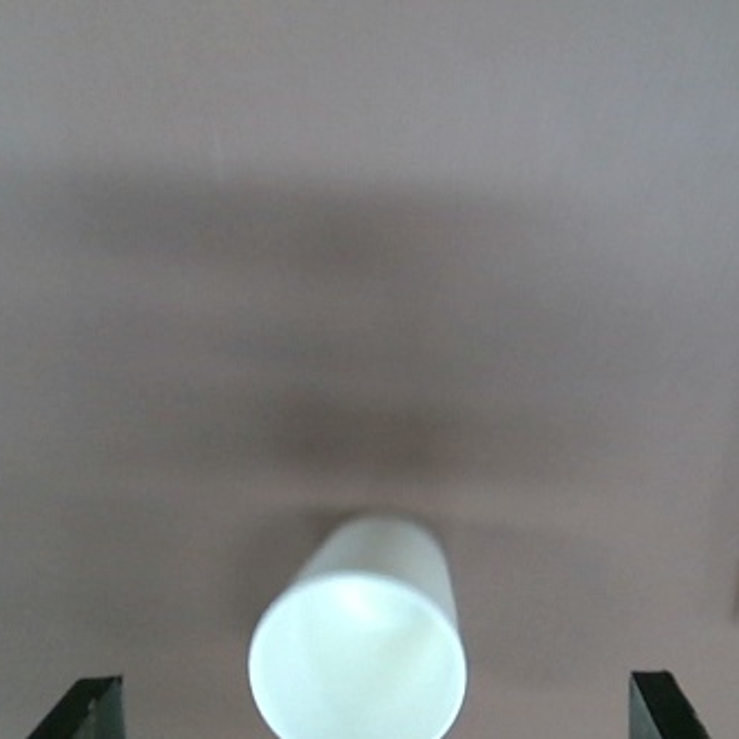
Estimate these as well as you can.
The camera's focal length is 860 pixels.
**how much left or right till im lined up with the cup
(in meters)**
0.018 metres left

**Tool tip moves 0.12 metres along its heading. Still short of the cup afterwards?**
yes

